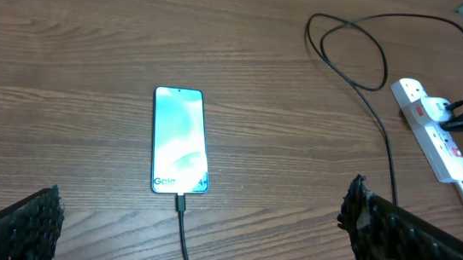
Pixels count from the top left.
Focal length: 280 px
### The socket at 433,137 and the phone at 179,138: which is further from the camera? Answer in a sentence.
Of the socket at 433,137 and the phone at 179,138, the one farther from the camera is the socket.

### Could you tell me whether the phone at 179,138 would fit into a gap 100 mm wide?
yes

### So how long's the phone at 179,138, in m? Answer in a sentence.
The maximum extent of the phone at 179,138 is roughly 0.154 m.

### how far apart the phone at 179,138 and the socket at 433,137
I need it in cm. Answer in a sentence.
The distance of the phone at 179,138 from the socket at 433,137 is about 47.1 cm.

